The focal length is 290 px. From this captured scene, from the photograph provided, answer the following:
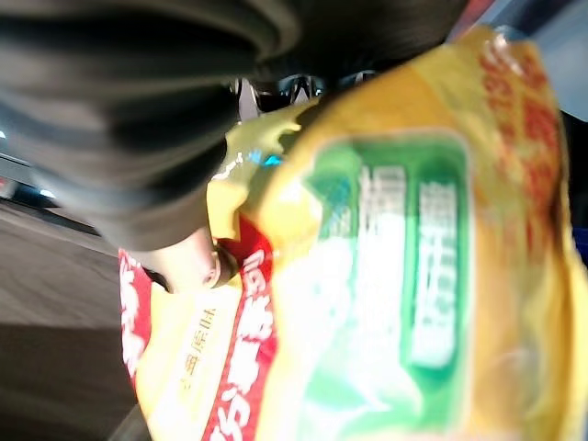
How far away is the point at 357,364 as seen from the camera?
11.9 centimetres

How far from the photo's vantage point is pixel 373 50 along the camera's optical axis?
0.105 m

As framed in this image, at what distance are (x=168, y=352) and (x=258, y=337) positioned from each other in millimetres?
54

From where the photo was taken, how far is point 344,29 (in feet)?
0.301

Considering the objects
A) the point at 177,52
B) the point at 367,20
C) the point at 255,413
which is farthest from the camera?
the point at 255,413

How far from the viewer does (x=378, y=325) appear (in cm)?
10.1

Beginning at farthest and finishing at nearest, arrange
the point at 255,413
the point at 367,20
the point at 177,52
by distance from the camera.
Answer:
the point at 255,413 > the point at 367,20 > the point at 177,52

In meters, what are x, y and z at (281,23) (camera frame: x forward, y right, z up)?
(0.071, 0.000, 0.051)

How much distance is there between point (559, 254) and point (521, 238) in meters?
0.018

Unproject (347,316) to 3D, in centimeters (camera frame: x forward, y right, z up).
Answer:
(10.1, 2.4, -2.9)

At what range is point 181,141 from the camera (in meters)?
0.071

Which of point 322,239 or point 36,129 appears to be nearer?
point 36,129

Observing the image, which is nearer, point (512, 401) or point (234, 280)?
point (512, 401)

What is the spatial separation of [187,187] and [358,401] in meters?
0.101

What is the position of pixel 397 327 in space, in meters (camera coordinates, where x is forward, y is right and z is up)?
(0.096, 0.039, -0.031)

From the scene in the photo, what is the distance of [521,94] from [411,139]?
0.071 meters

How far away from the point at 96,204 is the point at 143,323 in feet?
0.360

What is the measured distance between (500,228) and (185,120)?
0.342 feet

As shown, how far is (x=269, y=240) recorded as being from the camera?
0.119m

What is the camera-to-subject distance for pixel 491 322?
9.0 centimetres

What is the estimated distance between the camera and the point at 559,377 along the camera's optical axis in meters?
0.101

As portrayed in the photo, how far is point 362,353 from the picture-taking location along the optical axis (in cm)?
11.5

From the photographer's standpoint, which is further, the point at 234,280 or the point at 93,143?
the point at 234,280
